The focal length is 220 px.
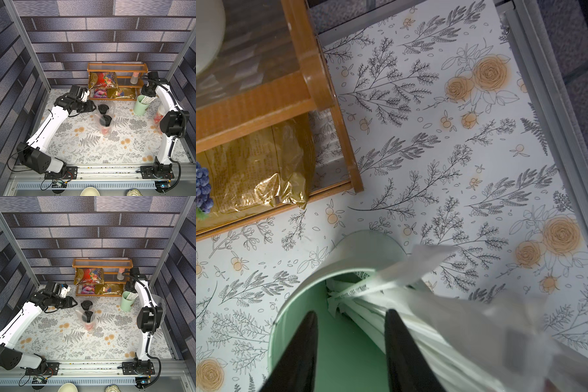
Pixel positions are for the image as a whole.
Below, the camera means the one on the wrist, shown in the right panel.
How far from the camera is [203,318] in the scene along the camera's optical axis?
9.68 inches

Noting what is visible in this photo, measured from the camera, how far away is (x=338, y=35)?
27.9 cm

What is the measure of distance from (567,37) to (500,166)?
18.5 cm

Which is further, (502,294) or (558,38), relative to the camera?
(558,38)

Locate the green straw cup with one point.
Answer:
(337,339)

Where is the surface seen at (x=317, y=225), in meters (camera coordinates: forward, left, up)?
(0.266, 0.095, -0.035)

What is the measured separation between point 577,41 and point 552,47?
30mm

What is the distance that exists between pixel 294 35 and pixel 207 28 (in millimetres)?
54

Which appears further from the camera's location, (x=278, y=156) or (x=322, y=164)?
(x=322, y=164)

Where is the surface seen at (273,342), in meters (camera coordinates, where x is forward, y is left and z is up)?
(0.115, 0.068, -0.079)

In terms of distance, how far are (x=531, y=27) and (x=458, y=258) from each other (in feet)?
0.968

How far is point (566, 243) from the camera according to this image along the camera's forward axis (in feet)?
0.973

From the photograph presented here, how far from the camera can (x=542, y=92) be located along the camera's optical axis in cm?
32.6

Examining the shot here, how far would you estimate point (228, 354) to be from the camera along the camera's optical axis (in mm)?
248

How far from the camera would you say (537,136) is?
0.298m

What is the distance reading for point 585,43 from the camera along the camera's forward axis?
315mm

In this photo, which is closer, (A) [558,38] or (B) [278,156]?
(B) [278,156]

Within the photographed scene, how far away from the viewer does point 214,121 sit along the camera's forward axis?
0.109m
